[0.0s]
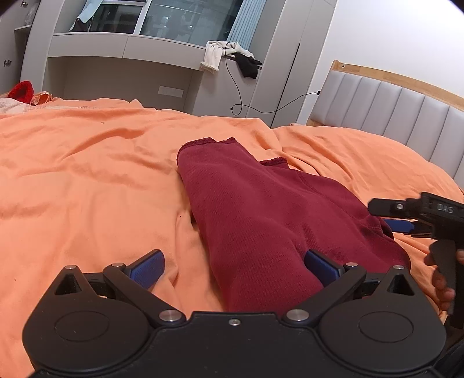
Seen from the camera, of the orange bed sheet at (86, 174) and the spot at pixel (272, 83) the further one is the spot at pixel (272, 83).
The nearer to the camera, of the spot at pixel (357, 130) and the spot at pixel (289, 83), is the spot at pixel (357, 130).
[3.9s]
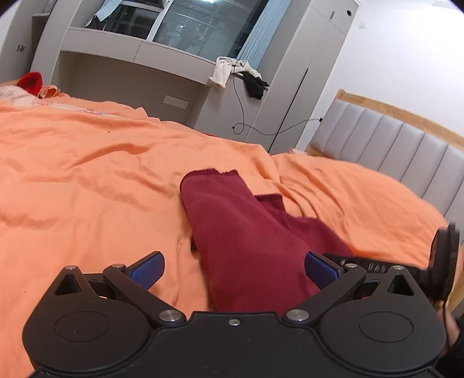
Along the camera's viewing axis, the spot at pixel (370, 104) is 3.8 feet out.
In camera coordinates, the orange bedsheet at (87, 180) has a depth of 0.8 feet.
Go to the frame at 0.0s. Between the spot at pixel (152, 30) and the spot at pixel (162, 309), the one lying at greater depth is the spot at pixel (152, 30).
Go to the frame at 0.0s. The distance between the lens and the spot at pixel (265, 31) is 5.1 feet.
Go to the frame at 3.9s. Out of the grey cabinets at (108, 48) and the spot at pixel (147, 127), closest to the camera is the spot at pixel (147, 127).
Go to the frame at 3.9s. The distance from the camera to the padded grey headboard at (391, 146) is 3.1 feet.
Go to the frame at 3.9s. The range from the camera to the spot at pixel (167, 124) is 3.5 feet.
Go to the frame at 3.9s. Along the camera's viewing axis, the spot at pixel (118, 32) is 5.0 feet out.
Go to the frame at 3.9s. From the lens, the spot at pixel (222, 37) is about 6.5 feet away.
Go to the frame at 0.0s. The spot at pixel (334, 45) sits 4.9 feet from the camera.
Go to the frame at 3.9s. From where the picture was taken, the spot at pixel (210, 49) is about 6.7 feet away.
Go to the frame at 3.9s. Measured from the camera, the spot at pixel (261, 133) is 6.2 feet away.
